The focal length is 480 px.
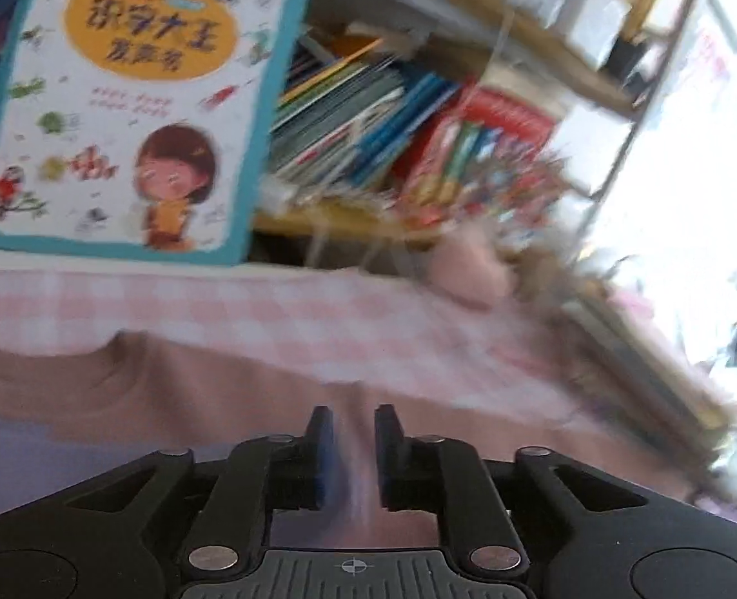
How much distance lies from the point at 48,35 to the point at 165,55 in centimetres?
9.9

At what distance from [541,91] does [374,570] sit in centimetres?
68.2

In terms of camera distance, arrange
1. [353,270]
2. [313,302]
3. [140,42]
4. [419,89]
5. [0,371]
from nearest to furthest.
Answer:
[0,371]
[140,42]
[313,302]
[353,270]
[419,89]

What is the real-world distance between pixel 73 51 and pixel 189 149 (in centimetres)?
13.0

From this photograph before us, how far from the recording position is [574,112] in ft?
2.300

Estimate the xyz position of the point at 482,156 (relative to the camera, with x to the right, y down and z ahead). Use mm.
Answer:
(150, -187, 602)

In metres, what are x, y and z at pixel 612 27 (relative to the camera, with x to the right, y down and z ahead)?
(0.303, -0.334, 0.469)

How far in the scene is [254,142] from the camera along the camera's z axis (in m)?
0.393

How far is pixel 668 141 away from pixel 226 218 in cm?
138.2

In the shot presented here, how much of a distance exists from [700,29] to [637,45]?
0.878 meters

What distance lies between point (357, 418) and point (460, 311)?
0.831 ft

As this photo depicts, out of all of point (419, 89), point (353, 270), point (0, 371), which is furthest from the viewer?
point (419, 89)

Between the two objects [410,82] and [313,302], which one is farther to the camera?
[410,82]

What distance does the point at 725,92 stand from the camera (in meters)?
1.213

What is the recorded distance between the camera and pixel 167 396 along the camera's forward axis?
248mm

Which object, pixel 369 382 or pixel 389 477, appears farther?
pixel 369 382

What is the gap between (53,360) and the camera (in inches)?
9.39

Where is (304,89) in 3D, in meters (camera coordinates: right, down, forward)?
(-0.065, -0.214, 0.457)

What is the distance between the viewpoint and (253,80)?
1.218 feet

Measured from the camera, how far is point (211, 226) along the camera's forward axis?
0.396 meters

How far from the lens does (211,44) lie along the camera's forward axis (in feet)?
1.110

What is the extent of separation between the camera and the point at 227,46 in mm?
347

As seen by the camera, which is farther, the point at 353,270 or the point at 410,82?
the point at 410,82
